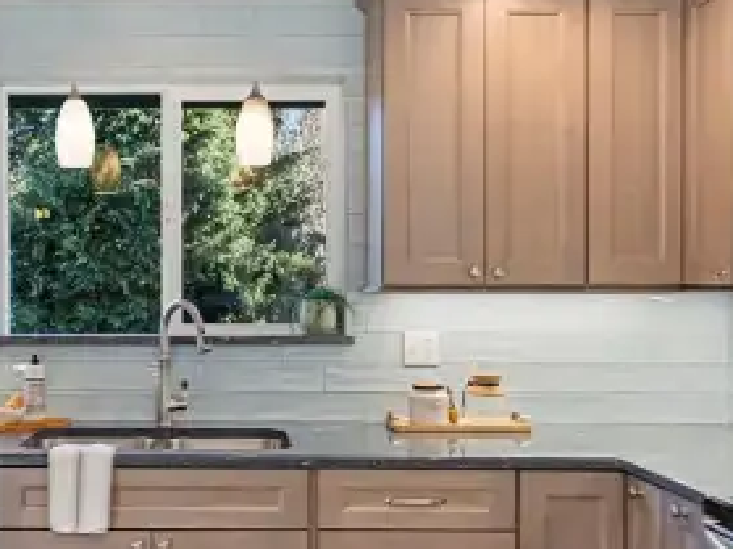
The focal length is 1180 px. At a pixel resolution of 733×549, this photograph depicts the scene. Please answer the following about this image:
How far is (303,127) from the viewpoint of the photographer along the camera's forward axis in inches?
153

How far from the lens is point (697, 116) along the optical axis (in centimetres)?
350

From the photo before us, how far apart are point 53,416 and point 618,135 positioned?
1876 millimetres

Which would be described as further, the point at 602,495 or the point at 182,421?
the point at 182,421

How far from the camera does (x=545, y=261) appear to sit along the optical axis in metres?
3.53

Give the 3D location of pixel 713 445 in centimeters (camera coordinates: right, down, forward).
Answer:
(94, 47, 336)

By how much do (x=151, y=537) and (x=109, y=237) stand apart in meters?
1.20

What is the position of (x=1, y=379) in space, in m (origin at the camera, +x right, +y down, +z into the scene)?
(-1.17, 0.33, 3.65)

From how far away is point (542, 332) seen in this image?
3848 millimetres

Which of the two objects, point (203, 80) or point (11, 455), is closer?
point (11, 455)

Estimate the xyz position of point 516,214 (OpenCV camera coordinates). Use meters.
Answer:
(0.42, -0.17, 3.53)

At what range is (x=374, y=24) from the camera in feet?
11.9

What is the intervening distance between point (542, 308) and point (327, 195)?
773 millimetres

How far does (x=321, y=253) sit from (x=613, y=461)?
1.23 meters

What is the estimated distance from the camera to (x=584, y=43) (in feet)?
11.7

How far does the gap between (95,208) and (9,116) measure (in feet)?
1.35

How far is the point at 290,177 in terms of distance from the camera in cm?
387

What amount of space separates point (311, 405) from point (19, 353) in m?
0.95

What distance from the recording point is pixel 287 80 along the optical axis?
12.6 feet

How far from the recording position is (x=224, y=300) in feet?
12.5

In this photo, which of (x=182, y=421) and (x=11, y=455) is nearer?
(x=11, y=455)
